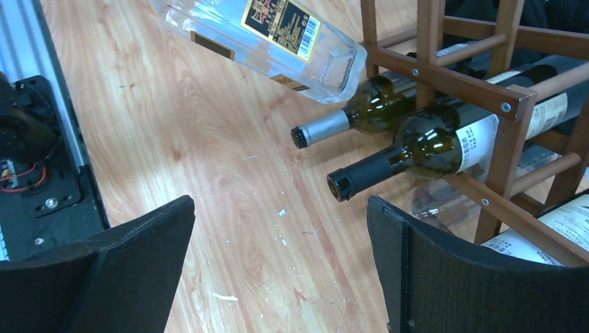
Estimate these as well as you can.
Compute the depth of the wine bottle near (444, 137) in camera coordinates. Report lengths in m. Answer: 0.272
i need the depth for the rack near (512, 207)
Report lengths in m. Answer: 0.267
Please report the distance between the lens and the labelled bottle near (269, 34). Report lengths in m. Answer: 0.255
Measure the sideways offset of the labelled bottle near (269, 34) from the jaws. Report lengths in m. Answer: left: 0.014
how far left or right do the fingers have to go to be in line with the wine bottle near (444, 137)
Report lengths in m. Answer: right: 0.146
